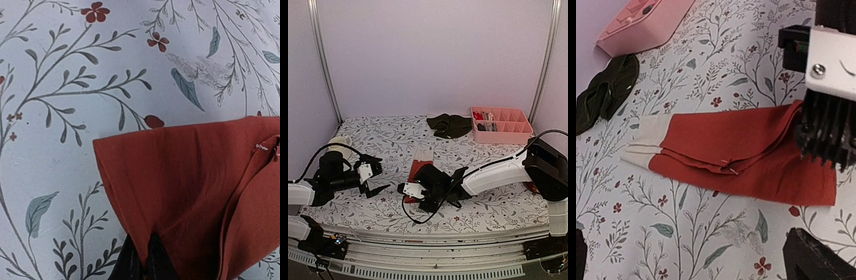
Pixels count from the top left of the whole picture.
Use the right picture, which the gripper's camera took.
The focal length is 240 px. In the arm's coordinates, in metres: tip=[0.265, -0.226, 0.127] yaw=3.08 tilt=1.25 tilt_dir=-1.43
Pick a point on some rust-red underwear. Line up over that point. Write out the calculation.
Rust-red underwear: at (744, 151)
Where the gripper would land: (762, 269)
Gap right in the picture ≈ 0.002 m
Gap up in the picture ≈ 0.116 m
Picture right, in the arm's axes = (cos(yaw), sin(yaw)) = (cos(3.08), sin(3.08)) = (-0.998, 0.062)
Picture up, in the arm's axes = (-sin(yaw), cos(yaw)) = (-0.062, -0.998)
Move = gap right × picture right + gap up × picture up = 0.002 × (-0.998, 0.062) + 0.116 × (-0.062, -0.998) = (-0.009, -0.116) m
Target = tip + move = (0.265, -0.226) + (-0.009, -0.116) = (0.256, -0.342) m
Length of the move = √((-0.009)² + (-0.116)²) = 0.116 m
Lined up to begin with (within 0.02 m)? 0.116 ≥ 0.02, so no
